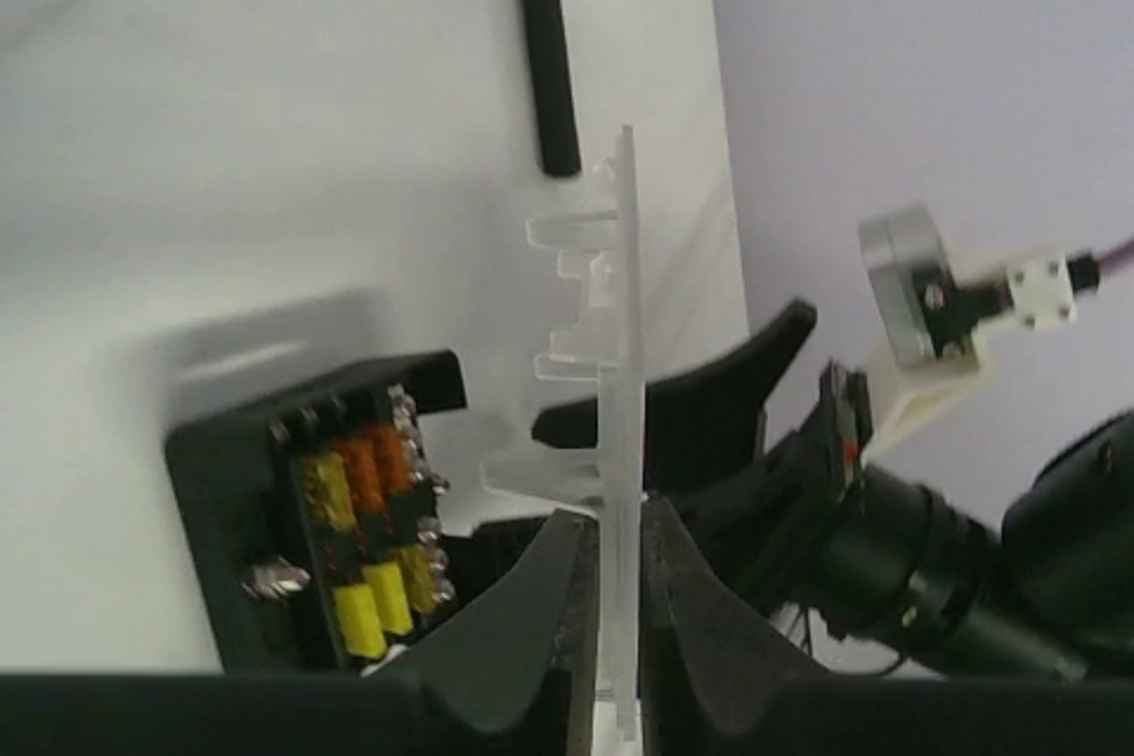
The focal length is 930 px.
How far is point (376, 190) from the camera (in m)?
0.31
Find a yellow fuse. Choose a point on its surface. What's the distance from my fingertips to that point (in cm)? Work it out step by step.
Where the fingertips would meet: pixel (581, 507), depth: about 15.0 cm
Yellow fuse: pixel (360, 622), depth: about 24.4 cm
Ahead = object depth - fingertip depth = 24.4 - 15.0 = 9.4 cm
Right of the fingertips: about -6.2 cm
Down from the fingertips: about 4.2 cm
Total distance = sqrt(ahead^2 + right^2 + down^2) = sqrt(9.4^2 + (-6.2)^2 + 4.2^2) = 12.0 cm
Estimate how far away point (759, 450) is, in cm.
36.9
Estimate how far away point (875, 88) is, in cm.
70.1
